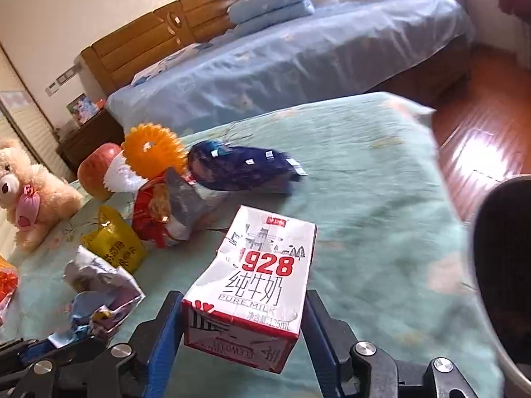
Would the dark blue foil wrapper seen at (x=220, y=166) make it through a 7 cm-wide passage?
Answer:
yes
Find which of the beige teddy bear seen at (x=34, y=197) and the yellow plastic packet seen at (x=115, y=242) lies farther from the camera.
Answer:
Ranking the beige teddy bear seen at (x=34, y=197) and the yellow plastic packet seen at (x=115, y=242) by depth, the farther comes out as the beige teddy bear.
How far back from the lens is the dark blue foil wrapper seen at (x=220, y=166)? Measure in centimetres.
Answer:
The distance from the camera to the dark blue foil wrapper seen at (x=220, y=166) is 24.1 cm.
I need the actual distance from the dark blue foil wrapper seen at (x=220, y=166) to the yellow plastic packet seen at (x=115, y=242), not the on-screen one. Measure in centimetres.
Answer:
The 3D distance between the dark blue foil wrapper seen at (x=220, y=166) and the yellow plastic packet seen at (x=115, y=242) comes to 11.9 cm.
